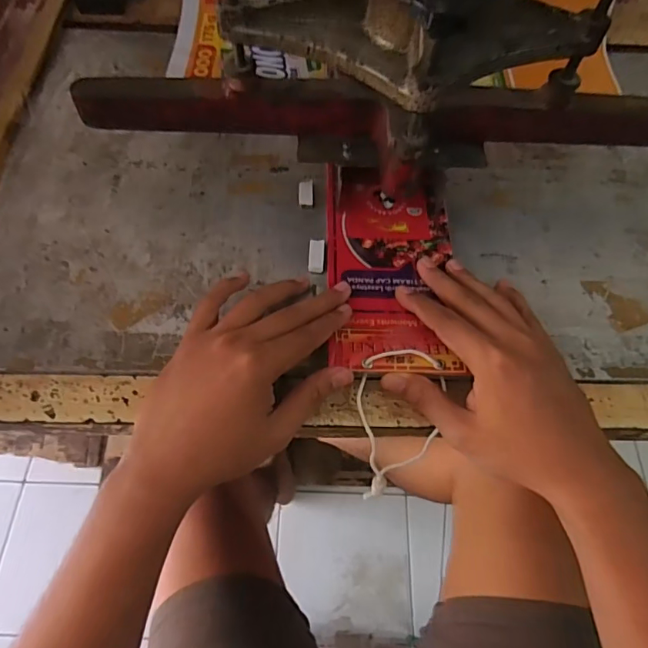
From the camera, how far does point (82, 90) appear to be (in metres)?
0.36

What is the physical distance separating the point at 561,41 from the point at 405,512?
1.05m

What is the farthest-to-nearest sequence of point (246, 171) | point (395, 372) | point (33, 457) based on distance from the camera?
point (33, 457), point (246, 171), point (395, 372)

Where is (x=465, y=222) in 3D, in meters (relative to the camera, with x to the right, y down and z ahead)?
(0.124, -0.089, 0.423)

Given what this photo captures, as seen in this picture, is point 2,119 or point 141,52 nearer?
point 2,119

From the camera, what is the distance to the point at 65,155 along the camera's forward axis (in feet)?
1.46

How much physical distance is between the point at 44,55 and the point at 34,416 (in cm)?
39.2

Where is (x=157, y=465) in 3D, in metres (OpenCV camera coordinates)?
(-0.097, 0.082, 0.284)

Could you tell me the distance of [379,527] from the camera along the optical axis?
45.11 inches

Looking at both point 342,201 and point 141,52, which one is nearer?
point 342,201

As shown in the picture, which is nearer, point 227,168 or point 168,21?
point 227,168

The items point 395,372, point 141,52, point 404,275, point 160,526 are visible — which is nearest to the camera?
point 160,526

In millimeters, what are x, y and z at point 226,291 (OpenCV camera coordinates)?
(-70, -24, 350)

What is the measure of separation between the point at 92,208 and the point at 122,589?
0.29m

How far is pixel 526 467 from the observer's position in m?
0.30

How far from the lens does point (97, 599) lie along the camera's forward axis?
10.84 inches

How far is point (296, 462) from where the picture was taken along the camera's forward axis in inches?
46.68

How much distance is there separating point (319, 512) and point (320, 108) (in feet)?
3.24

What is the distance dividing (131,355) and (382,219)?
0.756 ft

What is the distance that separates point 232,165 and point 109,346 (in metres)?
0.20

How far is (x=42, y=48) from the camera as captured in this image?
1.662 ft

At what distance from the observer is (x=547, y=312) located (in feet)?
1.26

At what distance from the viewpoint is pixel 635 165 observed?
1.536ft
